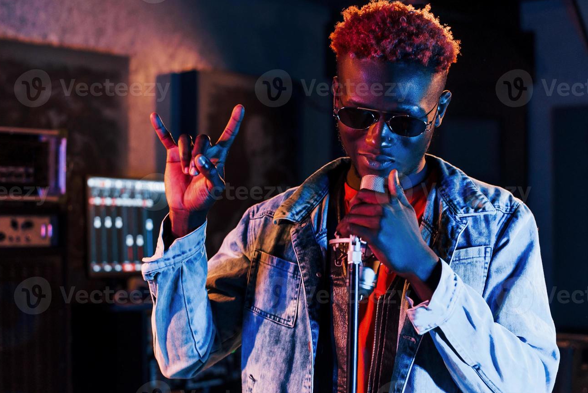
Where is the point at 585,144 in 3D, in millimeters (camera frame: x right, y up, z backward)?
(2166, 388, -5201)

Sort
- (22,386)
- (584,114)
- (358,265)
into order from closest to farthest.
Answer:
(358,265) → (22,386) → (584,114)

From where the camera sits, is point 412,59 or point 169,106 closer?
point 412,59

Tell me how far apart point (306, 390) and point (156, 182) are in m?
3.11

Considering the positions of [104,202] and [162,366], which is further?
[104,202]

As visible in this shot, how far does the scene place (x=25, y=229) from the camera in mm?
3273

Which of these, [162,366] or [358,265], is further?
[162,366]

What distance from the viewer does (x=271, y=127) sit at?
17.0ft

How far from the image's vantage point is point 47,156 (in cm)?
333

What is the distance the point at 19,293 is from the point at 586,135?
4.05m

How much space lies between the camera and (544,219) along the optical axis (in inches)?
212

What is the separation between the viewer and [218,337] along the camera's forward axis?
1.62 metres

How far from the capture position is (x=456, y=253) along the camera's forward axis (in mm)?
1512

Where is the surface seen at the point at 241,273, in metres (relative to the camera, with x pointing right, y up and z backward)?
(-0.13, -0.18, -1.69)

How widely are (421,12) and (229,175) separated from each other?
340 centimetres

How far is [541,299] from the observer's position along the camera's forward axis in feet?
4.72

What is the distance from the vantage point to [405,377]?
1.43 metres

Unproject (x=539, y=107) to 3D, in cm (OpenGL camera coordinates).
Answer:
(189, 69, -541)

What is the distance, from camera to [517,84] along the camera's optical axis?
4.89 m

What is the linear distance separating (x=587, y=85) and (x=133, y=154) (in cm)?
330

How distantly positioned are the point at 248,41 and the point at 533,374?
418 centimetres

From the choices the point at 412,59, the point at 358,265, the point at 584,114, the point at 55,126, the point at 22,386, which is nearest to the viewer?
the point at 358,265

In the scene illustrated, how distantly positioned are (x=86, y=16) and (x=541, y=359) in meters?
3.68
